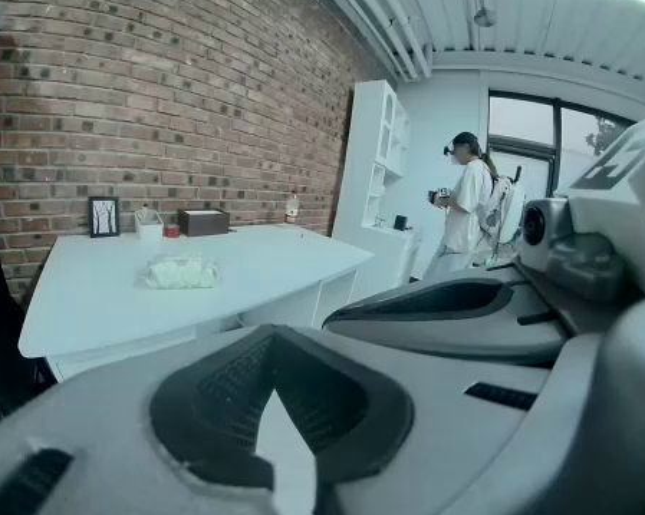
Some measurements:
> How far into the scene is the spot at pixel column 339, row 63, counting from the camera, in cm?
130.9 centimetres.
> Where in the image can you see any pack? Write "NOT_FOUND" for anything that's not in the picture.
column 181, row 273
